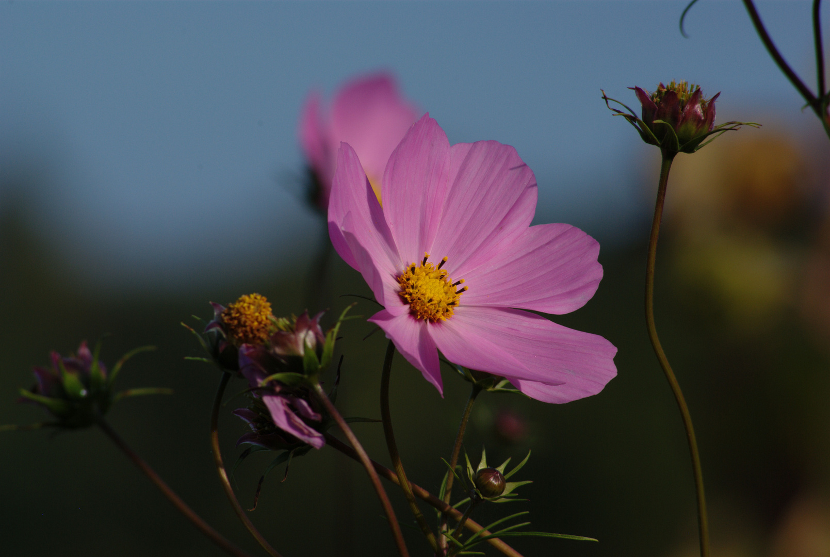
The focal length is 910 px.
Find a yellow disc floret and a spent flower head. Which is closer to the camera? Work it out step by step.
Yellow disc floret: pixel (429, 291), depth ≈ 20.0 cm
Spent flower head: pixel (676, 118), depth ≈ 17.7 cm
Comparison: 17.7 < 20.0
Closer to the camera: spent flower head
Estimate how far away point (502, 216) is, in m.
0.204
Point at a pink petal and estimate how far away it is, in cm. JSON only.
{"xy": [531, 350], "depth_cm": 19.2}
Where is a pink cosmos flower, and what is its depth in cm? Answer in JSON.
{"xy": [475, 254], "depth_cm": 21.1}
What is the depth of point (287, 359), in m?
0.152
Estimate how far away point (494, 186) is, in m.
0.202
